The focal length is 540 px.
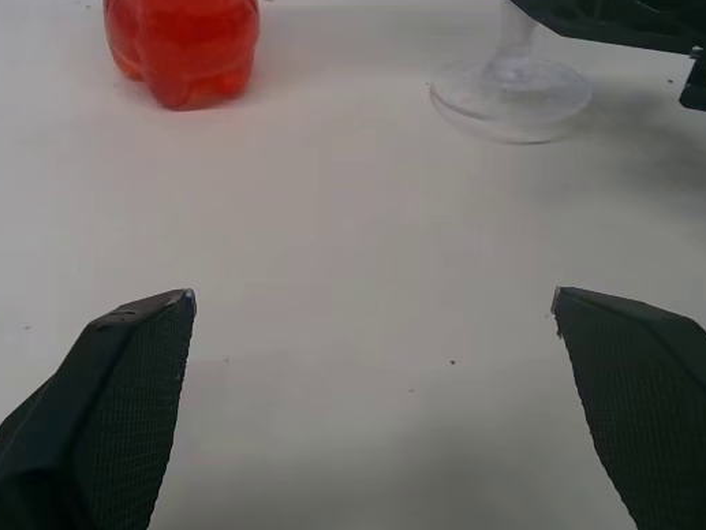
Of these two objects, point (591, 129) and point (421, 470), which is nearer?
point (421, 470)

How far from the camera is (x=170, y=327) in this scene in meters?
0.088

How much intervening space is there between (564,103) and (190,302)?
0.219 meters

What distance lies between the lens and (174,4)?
0.588 ft

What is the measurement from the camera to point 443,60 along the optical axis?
264 millimetres

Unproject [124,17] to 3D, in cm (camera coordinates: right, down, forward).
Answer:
(-8.0, -8.7, 18.4)

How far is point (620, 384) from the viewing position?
84mm

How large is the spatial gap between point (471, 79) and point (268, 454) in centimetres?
20.2

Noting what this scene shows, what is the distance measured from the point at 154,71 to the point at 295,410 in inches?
5.37

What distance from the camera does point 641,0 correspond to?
0.183 m

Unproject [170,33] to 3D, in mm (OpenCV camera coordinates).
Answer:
(-64, -81, 184)

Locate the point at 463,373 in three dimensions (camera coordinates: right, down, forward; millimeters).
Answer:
(29, 28, 143)

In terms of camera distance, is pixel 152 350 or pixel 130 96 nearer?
pixel 152 350

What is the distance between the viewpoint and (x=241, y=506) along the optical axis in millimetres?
112

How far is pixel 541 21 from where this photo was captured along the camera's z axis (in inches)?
8.23

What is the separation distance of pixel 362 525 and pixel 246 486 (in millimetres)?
27

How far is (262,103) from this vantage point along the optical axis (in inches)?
8.80

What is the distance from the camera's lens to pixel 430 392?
0.460 ft

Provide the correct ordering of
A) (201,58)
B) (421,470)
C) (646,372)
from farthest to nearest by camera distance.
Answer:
(201,58)
(421,470)
(646,372)

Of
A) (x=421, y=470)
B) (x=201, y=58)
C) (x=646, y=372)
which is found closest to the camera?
(x=646, y=372)

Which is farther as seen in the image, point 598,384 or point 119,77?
point 119,77

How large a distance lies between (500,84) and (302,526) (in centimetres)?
21.6

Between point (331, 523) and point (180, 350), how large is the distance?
0.055 metres
